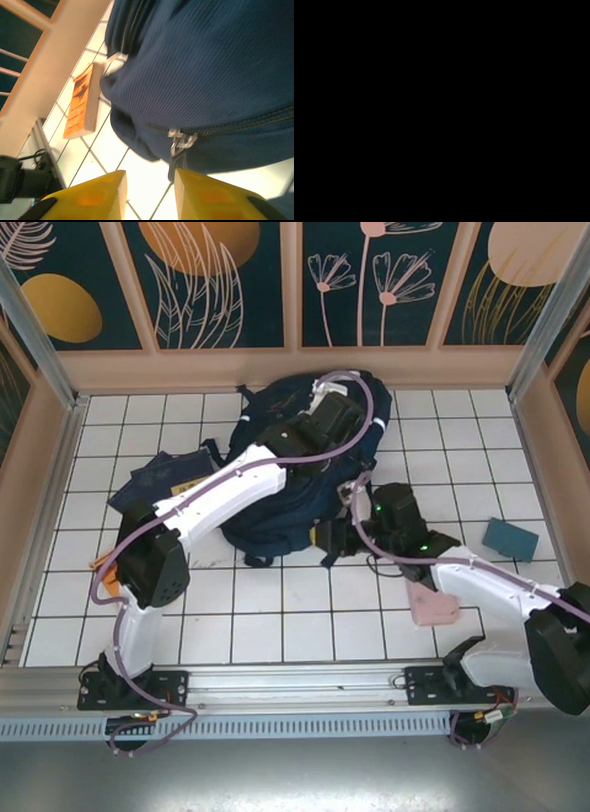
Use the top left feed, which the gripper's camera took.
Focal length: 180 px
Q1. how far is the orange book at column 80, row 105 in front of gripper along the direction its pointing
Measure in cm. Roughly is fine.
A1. Looking down the gripper's axis, the fingertips are behind the orange book at column 80, row 105 by 31 cm.

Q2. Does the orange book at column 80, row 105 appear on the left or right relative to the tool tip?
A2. From the hand's current position, the orange book at column 80, row 105 is to the left.

